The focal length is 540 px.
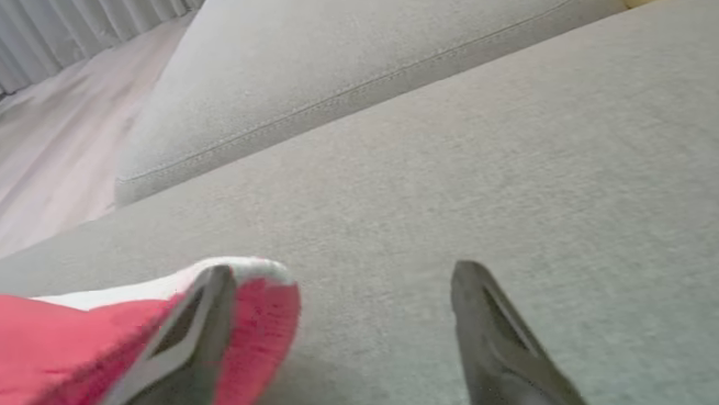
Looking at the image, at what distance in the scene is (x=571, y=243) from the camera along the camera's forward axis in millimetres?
188

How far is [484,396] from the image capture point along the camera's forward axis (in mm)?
83

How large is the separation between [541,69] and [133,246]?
0.25 metres

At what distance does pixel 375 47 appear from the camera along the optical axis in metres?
0.53

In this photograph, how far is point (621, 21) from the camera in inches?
13.68

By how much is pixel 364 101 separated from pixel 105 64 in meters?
3.13

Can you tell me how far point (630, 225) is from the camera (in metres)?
0.19

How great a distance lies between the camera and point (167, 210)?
335 mm

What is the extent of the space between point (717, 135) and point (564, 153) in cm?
5.4

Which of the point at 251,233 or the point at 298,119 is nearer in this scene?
the point at 251,233

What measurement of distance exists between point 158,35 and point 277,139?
10.106 ft

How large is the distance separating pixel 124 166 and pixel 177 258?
0.34 metres

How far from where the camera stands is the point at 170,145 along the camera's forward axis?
0.55 m

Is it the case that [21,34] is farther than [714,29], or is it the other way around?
[21,34]

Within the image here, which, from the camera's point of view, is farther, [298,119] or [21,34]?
[21,34]

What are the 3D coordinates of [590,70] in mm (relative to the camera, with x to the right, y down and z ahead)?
(121, -69, 293)

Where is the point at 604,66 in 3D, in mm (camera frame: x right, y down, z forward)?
(127, -70, 291)

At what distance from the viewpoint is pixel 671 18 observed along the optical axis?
1.055ft

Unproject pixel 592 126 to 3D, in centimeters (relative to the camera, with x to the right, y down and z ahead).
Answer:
(10.1, -3.3, 24.2)

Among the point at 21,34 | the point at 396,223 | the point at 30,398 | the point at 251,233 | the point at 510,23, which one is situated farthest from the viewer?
the point at 21,34

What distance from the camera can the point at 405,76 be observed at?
1.694 feet

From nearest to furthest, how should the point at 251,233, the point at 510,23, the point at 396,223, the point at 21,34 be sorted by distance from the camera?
the point at 396,223 → the point at 251,233 → the point at 510,23 → the point at 21,34
